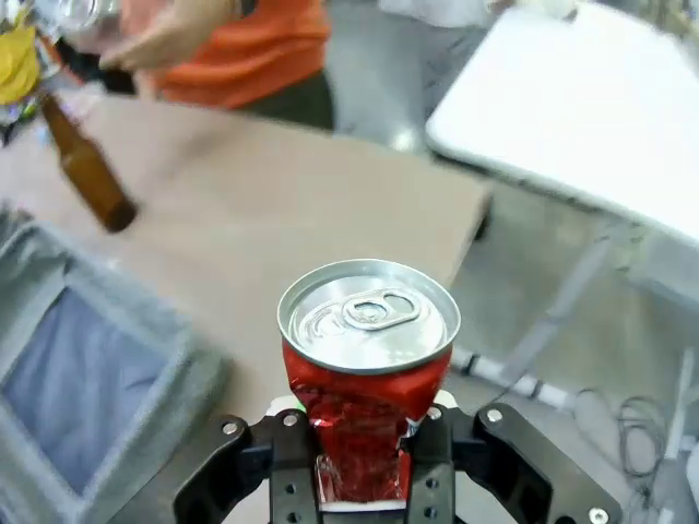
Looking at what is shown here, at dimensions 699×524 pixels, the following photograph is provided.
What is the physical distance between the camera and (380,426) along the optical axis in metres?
0.09

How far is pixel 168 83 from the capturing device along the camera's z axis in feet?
1.95

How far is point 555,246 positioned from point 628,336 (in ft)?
1.49

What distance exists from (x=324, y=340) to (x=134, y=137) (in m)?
0.61

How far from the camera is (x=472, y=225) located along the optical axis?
1.275ft

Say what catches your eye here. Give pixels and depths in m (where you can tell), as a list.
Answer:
- red can (369, 328): 0.098 m
- basket (165, 371)
- brown bottle (90, 169): 0.352 m

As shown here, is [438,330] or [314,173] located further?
[314,173]

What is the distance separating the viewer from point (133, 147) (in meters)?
0.53

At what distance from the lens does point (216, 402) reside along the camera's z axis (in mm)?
293

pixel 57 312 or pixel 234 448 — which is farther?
pixel 57 312

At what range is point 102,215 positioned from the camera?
1.303 feet

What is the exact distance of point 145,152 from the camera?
1.697ft

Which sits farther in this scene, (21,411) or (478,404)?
(478,404)

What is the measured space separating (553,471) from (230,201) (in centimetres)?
42.0

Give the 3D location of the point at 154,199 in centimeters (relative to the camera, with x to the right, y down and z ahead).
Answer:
(-24.5, -8.8, 45.1)

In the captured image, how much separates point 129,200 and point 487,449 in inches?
18.37

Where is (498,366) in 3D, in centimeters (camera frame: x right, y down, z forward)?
(44.7, 29.3, 111.9)

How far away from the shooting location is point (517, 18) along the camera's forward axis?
0.80 meters
